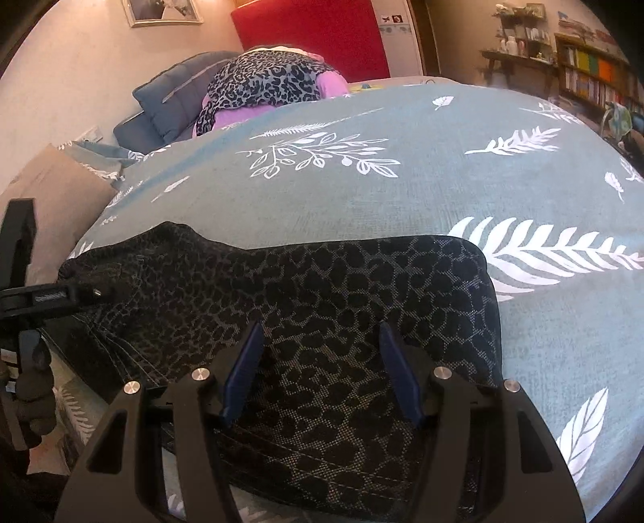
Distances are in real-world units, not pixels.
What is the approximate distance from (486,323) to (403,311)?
0.152 feet

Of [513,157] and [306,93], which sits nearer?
[513,157]

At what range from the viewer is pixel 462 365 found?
94 mm

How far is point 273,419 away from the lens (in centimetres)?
10.5

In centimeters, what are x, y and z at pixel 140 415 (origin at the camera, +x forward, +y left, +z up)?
(4.9, 5.3, -4.5)

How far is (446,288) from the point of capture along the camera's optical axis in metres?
0.12

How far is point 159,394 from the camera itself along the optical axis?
2.60 inches

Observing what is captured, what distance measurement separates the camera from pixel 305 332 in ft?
0.46

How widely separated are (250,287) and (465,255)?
0.14 metres

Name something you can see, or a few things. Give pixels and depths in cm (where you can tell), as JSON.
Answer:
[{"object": "red headboard", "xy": [314, 36]}, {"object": "beige cushion", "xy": [52, 193]}, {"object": "teal bed cover", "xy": [362, 193], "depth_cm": 26.3}]

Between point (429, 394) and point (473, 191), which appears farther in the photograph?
point (473, 191)

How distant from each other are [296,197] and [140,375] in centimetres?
24.8

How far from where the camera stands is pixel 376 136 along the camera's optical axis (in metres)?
0.37

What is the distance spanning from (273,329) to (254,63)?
1289mm

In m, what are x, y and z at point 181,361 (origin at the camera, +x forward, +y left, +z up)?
(0.144, 0.096, -0.068)

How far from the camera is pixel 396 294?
130mm

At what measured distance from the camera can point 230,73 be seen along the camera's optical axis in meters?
1.03

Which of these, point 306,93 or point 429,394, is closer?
point 429,394
